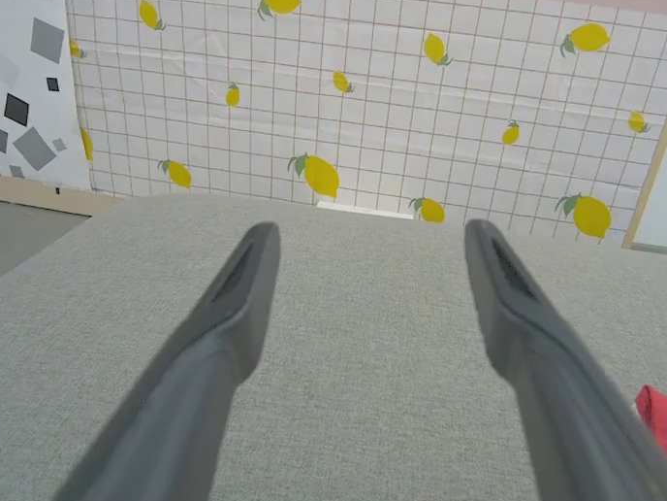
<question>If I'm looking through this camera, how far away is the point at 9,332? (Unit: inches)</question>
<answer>roughly 13.5 in</answer>
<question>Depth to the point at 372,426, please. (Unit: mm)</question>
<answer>roughly 278 mm</answer>
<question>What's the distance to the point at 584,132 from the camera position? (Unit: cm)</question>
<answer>roughly 90.6 cm</answer>
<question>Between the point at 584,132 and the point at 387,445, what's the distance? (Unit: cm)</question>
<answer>roughly 86.6 cm</answer>
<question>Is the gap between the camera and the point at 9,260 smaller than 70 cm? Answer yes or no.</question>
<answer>no</answer>
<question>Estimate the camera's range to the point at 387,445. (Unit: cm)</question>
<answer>roughly 26.7 cm</answer>
